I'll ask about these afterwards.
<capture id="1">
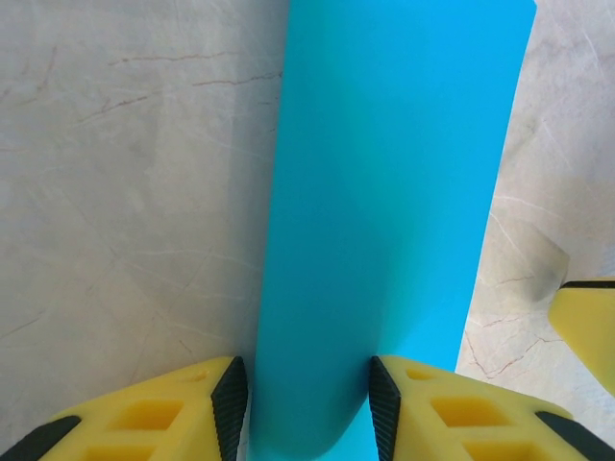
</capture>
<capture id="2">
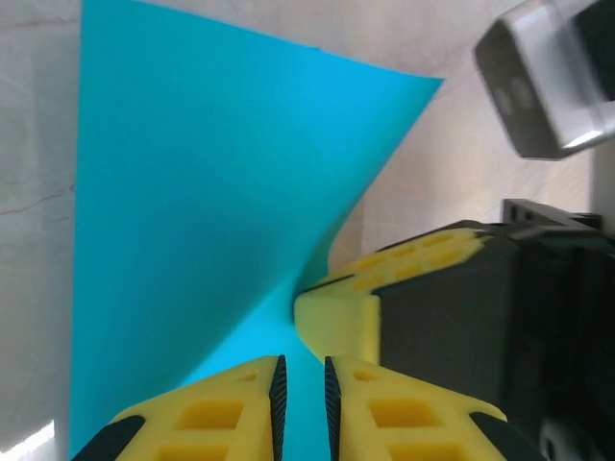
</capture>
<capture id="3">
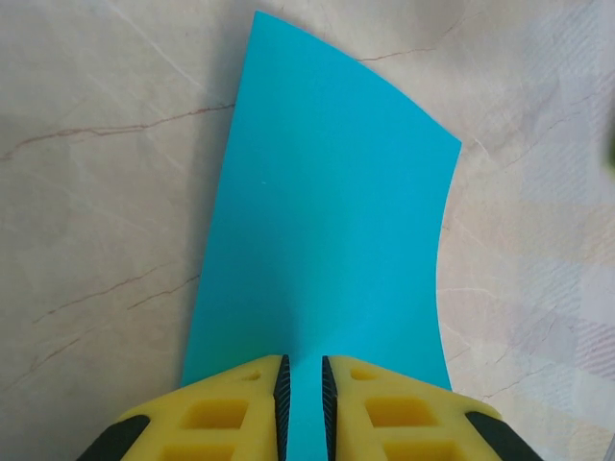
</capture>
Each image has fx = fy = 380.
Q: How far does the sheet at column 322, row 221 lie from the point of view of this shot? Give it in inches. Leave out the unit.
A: 3.8
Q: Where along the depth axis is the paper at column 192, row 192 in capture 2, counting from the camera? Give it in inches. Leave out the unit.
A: 3.7
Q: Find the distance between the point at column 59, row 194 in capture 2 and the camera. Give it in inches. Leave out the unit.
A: 3.1
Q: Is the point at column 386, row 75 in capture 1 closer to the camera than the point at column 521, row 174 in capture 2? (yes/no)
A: yes
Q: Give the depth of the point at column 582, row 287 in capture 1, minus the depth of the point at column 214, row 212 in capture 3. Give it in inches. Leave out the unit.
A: 2.4
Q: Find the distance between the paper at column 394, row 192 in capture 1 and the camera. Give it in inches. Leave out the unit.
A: 3.7
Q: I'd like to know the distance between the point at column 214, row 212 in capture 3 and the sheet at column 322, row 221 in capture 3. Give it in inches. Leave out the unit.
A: 1.1
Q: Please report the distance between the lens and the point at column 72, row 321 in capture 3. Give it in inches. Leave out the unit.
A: 2.5
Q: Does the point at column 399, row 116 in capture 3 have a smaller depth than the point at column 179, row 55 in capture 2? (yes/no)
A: no
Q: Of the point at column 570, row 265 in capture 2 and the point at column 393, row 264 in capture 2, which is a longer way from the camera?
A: point at column 393, row 264 in capture 2
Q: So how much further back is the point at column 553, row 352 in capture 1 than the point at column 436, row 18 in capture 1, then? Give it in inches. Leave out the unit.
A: 3.5
